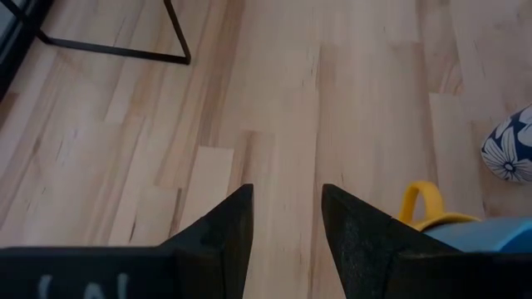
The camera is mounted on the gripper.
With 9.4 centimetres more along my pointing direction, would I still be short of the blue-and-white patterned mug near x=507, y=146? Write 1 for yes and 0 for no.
1
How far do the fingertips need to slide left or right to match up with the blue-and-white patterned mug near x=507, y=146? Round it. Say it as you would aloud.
Right by twenty-three centimetres
